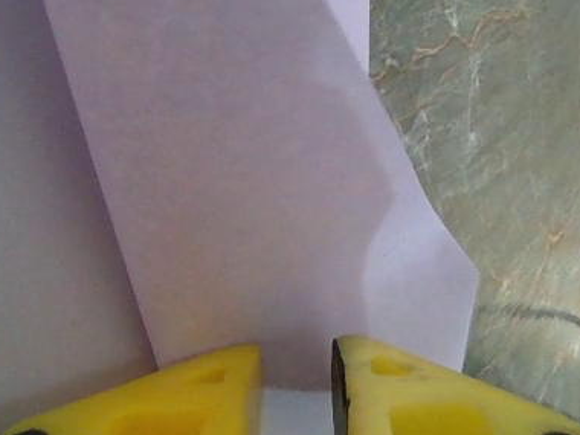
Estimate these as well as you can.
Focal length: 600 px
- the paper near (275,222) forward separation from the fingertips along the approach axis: 16 mm
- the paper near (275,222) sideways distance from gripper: Left by 4 mm
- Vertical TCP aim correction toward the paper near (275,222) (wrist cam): Up
